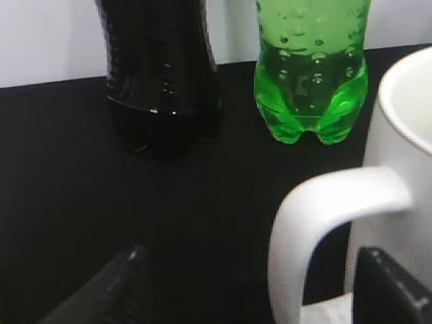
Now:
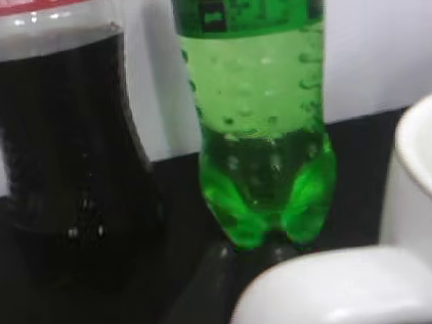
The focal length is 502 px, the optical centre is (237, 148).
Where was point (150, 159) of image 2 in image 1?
[217, 62]
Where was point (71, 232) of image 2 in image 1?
[152, 111]
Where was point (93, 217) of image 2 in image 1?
[170, 101]
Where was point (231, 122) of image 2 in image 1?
[286, 40]
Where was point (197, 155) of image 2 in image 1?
[254, 64]
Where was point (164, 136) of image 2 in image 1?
[228, 43]
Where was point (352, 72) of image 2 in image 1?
[404, 3]
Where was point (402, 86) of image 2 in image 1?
out of view
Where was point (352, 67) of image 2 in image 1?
out of view
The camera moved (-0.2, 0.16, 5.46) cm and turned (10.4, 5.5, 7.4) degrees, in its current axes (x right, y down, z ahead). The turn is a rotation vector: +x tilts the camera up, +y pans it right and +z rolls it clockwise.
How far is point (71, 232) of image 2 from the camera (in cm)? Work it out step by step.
In image 1: (152, 111)
Lens distortion: small
Corrected for the turn = (152, 111) rotated by (-10.4, -5.5, -7.4) degrees = (103, 217)
Shift in x = 103 - 71 = 32 px
Pixels from centre = 103 - 237 = -134 px
Depth = (focal length · move right - pixels from centre · move ahead) / shift = (502 · (-0.2) - (-134) · 5.46) / 32 = (-100.4 - (-731.64)) / 32 = 631.24 / 32 = 19.7 cm
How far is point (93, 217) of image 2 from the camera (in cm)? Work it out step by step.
In image 1: (170, 101)
Lens distortion: small
Corrected for the turn = (170, 101) rotated by (-10.4, -5.5, -7.4) degrees = (120, 205)
Shift in x = 120 - 93 = 27 px
Pixels from centre = 120 - 237 = -117 px
Depth = (focal length · move right - pixels from centre · move ahead) / shift = (502 · (-0.2) - (-117) · 5.46) / 27 = (-100.4 - (-638.82)) / 27 = 538.42 / 27 = 19.9 cm
